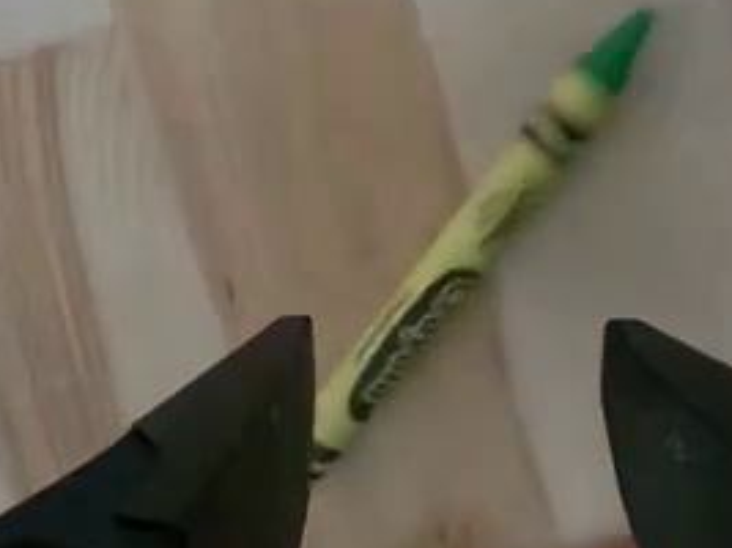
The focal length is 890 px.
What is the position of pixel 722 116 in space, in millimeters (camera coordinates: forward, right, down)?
(128, 53, -23)

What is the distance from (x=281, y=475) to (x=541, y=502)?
0.235 ft

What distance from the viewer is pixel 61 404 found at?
0.478ft

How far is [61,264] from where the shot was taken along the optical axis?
0.140 meters

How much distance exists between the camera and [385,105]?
13.1 cm

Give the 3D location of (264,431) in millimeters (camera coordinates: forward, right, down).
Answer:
(77, -9, 13)

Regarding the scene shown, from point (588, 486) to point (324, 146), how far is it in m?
0.068

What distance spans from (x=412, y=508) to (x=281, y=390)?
0.068m

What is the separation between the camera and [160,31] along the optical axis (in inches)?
5.16

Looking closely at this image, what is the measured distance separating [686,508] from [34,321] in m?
0.102

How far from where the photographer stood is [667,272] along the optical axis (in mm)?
134

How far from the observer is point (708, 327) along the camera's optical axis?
0.446 feet

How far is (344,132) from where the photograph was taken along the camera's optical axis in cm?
13.3

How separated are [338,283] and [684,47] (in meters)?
0.062

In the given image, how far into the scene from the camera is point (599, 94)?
12.4 centimetres

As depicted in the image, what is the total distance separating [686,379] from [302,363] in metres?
0.039

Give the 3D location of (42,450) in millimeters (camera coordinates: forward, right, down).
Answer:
(148, -53, 29)

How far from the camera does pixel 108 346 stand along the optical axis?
143 mm
